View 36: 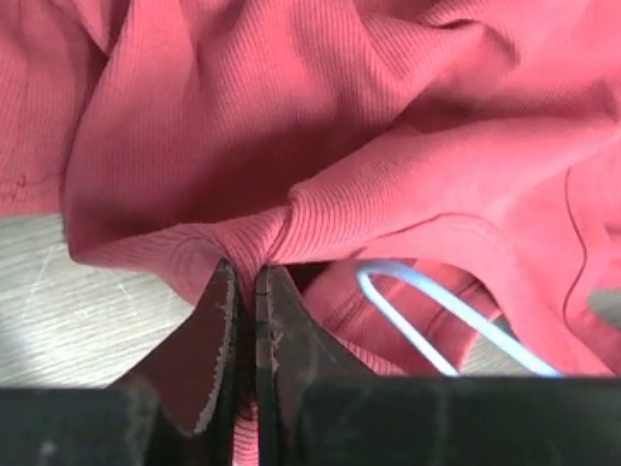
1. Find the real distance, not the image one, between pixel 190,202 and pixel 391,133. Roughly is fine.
Somewhere around 0.07 m.
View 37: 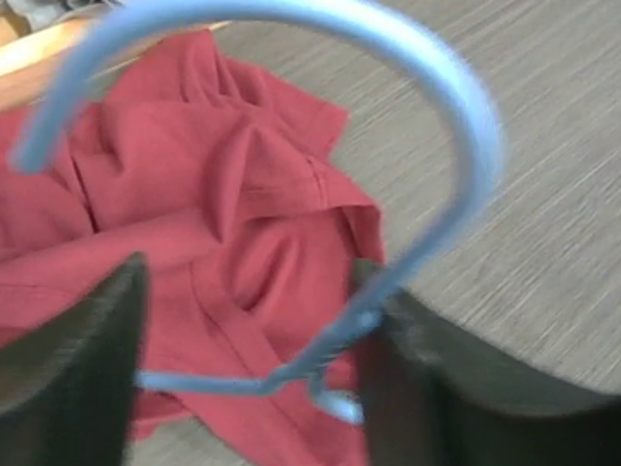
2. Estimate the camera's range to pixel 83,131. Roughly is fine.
0.38 m.
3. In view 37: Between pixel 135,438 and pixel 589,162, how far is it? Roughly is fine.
I get 0.38 m.
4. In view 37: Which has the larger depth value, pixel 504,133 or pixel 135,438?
The more distant is pixel 504,133.
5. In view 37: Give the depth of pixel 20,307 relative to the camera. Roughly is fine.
That's 0.33 m.
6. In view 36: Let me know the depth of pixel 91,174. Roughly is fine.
0.20 m or so.
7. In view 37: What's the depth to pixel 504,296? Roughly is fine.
About 0.46 m from the camera.
